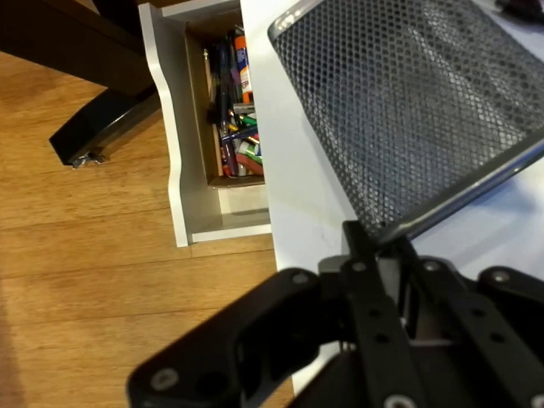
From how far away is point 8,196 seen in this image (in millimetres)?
1282

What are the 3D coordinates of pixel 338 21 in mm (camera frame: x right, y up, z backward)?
(28, 77, -174)

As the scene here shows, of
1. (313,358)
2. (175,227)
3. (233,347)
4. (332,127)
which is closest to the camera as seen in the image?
(233,347)

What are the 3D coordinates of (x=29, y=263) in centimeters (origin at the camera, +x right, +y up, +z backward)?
(-72.0, -17.7, -128.4)

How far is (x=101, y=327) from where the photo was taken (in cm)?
124.2

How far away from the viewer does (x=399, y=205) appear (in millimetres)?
144

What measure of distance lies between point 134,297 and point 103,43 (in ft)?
2.400

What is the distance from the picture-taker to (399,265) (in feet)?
0.446

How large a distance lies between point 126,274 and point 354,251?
1.174 metres

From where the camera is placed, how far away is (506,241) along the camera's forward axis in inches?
9.17

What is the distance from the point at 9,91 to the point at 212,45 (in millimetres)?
898

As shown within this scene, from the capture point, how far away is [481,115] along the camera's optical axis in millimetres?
139

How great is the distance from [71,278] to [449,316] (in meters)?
1.332

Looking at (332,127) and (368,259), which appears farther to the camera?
(332,127)

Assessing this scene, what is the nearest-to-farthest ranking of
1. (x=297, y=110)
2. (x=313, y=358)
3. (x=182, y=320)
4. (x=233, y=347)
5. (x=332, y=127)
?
(x=233, y=347), (x=313, y=358), (x=332, y=127), (x=297, y=110), (x=182, y=320)

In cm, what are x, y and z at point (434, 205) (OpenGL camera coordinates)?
(5.5, 0.0, -13.7)

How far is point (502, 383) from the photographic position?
71 millimetres

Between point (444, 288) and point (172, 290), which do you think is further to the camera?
point (172, 290)

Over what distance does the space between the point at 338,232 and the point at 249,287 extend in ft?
2.956

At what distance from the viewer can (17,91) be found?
1242 mm

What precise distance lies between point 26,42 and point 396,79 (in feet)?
2.182

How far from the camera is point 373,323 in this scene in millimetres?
93

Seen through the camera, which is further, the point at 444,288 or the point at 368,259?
the point at 368,259
